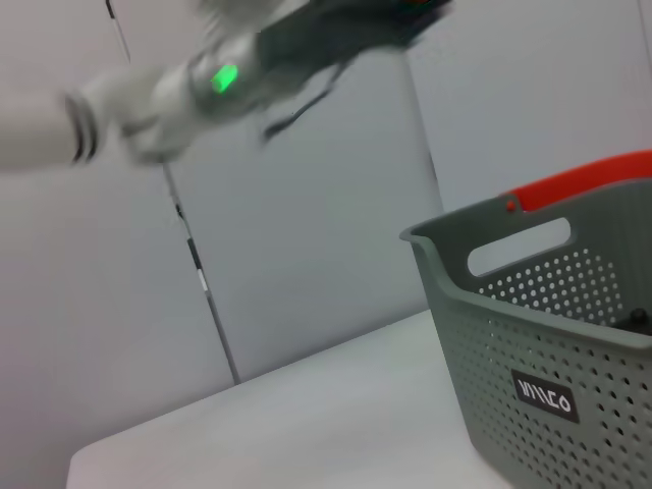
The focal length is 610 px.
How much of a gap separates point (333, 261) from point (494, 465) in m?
0.47

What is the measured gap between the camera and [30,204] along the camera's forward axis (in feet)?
2.56

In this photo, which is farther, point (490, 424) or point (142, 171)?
point (142, 171)

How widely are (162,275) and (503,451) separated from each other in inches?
21.05

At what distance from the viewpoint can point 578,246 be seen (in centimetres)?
57.7

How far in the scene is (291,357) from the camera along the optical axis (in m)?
0.90

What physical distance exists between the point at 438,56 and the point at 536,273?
1.251 ft

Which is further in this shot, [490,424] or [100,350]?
[100,350]

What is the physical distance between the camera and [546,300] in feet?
1.88

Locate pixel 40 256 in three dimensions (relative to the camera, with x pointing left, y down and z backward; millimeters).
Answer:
(370, 11, -791)

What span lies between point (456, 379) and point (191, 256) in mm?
464

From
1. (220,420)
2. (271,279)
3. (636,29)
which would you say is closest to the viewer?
(636,29)

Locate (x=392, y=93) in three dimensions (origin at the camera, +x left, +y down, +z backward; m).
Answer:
(-0.088, -0.224, -0.897)

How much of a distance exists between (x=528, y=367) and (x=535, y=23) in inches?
17.05

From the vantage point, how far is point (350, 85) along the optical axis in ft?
2.88

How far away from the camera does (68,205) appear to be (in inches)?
31.20

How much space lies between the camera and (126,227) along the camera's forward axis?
0.82 meters

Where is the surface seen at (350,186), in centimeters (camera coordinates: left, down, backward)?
(-2.8, -8.9, -89.9)

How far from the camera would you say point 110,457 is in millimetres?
751

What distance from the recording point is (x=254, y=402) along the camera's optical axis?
2.570ft

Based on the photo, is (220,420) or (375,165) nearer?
(220,420)

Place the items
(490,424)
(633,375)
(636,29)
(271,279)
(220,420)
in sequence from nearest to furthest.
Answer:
(633,375)
(490,424)
(636,29)
(220,420)
(271,279)

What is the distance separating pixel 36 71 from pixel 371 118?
17.29 inches
